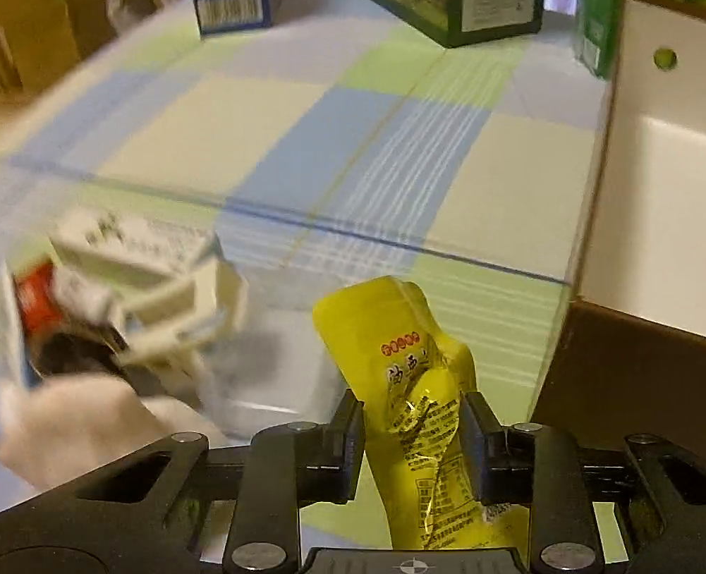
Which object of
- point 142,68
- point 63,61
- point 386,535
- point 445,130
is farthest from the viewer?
point 63,61

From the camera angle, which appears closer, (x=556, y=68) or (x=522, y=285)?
(x=522, y=285)

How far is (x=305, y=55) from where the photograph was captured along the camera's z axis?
51.3cm

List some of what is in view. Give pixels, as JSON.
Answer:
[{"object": "yellow snack packet", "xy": [408, 355]}]

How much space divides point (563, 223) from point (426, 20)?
0.32 meters

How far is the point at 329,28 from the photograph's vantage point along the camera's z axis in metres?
0.56

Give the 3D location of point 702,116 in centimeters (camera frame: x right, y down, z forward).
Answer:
(29.7, -14.8, 36.5)

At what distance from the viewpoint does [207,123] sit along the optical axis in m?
0.44

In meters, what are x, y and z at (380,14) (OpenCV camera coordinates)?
(0.026, -0.327, 0.577)

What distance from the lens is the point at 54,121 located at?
0.49 m

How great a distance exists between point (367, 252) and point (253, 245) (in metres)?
0.07

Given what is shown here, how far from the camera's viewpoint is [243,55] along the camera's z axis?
527mm

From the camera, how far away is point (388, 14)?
0.57 metres

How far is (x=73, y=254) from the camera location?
0.32 m

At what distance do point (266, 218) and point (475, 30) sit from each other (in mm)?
318

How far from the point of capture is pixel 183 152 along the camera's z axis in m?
0.42

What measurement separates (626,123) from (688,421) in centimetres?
32.8

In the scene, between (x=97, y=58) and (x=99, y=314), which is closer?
(x=99, y=314)
